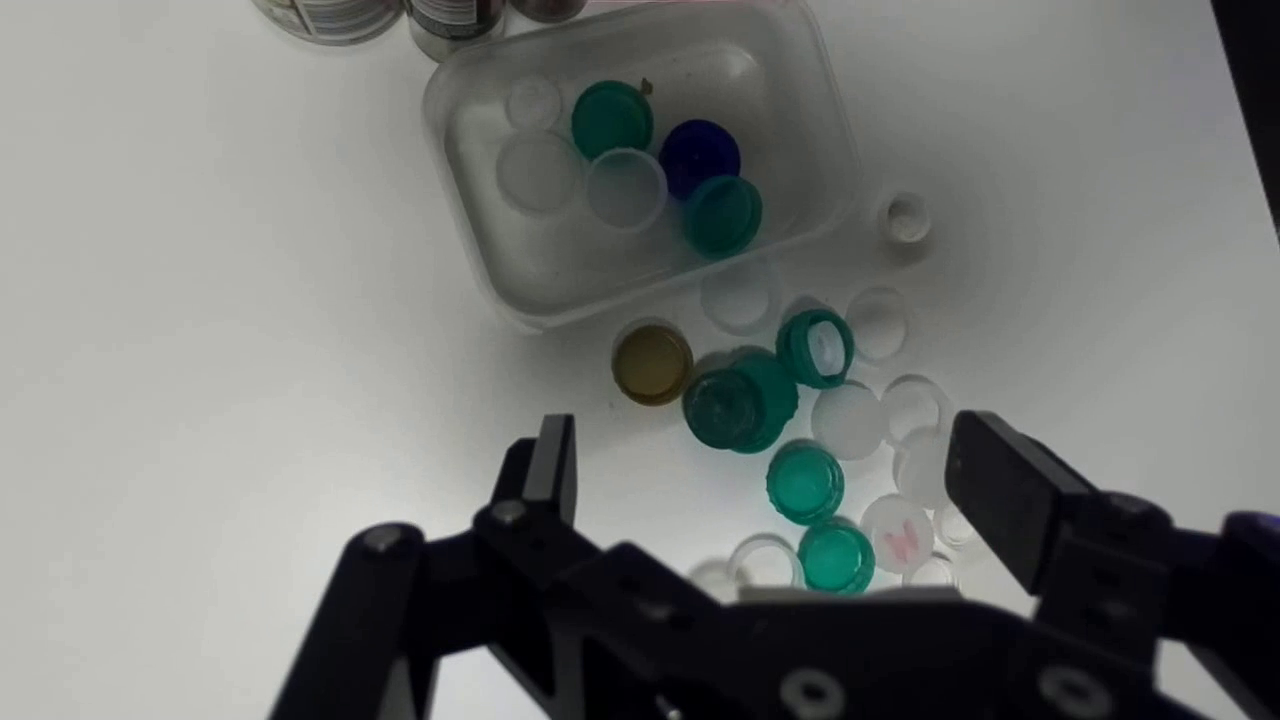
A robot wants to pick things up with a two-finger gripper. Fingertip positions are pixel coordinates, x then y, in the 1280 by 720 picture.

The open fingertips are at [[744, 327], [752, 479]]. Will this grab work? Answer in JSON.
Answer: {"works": true}

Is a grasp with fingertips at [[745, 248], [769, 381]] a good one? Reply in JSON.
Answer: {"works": false, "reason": "finger_hits_object"}

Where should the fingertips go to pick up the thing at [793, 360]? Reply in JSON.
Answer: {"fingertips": [[746, 336], [756, 470]]}

